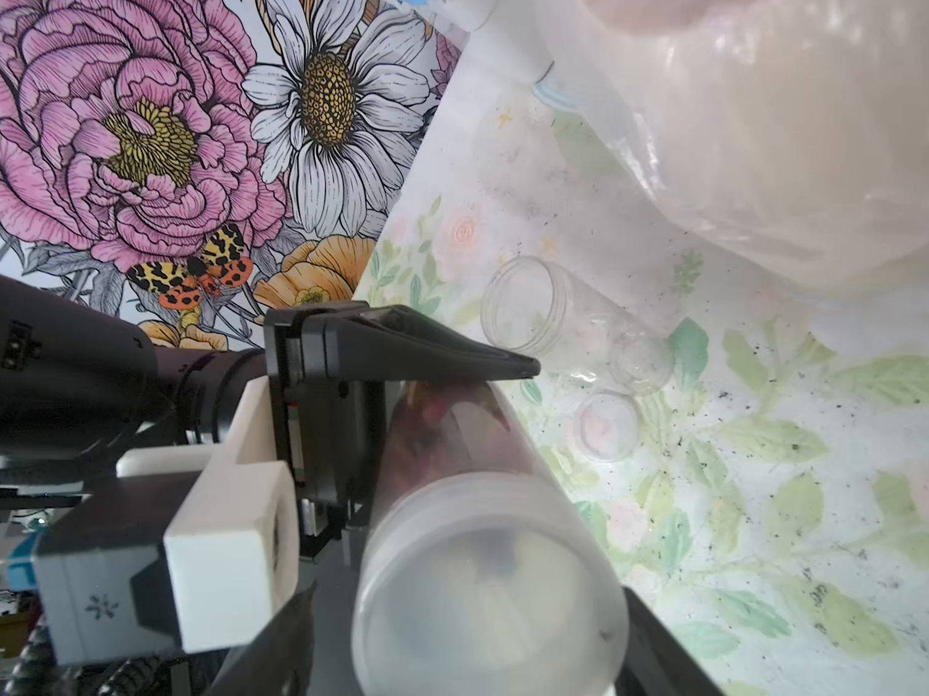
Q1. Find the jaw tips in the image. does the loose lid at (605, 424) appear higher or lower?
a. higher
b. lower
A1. a. higher

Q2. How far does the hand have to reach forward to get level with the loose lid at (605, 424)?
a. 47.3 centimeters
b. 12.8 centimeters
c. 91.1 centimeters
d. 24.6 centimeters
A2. d. 24.6 centimeters

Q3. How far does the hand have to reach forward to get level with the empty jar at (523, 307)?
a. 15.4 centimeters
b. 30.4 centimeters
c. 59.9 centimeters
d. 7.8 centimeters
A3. a. 15.4 centimeters

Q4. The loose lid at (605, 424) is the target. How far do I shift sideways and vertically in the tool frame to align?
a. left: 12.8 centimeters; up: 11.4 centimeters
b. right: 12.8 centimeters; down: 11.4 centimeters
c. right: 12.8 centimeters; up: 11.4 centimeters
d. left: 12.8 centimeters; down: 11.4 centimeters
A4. b. right: 12.8 centimeters; down: 11.4 centimeters

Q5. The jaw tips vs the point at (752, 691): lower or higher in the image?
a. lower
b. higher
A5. b. higher

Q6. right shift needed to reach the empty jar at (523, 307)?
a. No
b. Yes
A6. b. Yes

